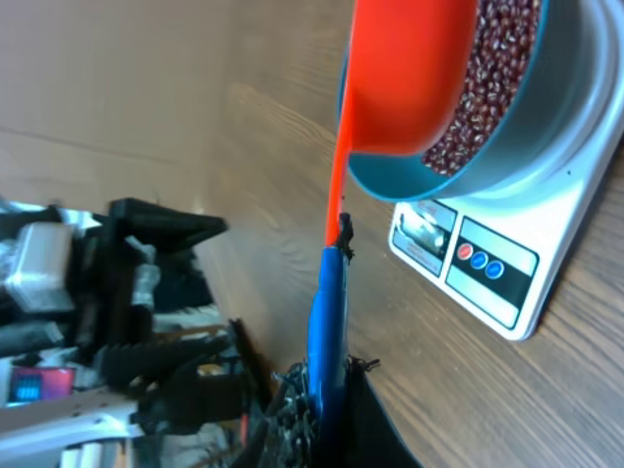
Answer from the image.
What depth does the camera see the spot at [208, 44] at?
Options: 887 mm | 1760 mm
887 mm
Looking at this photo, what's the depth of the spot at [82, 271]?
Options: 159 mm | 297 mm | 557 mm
297 mm
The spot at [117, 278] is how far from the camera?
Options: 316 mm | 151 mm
316 mm
